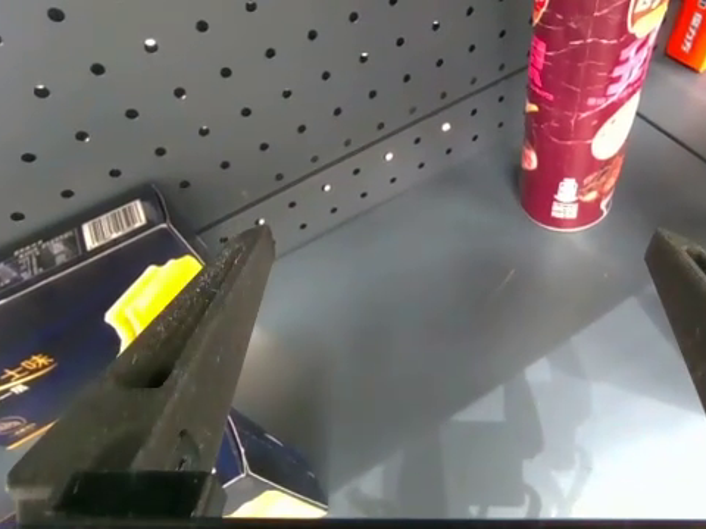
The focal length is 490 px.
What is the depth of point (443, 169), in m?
0.37
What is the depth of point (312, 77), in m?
0.27
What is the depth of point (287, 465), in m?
0.22
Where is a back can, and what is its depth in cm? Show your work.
Pixel: (577, 119)
Edges: (526, 108), (634, 117)
Apparent size = sqrt((634 - 526)^2 + (117 - 108)^2) = 108 px
True size ≈ 5.8 cm
Depth = focal length * true size / apparent size = 490 * 5.8 / 108 = 26.3 cm
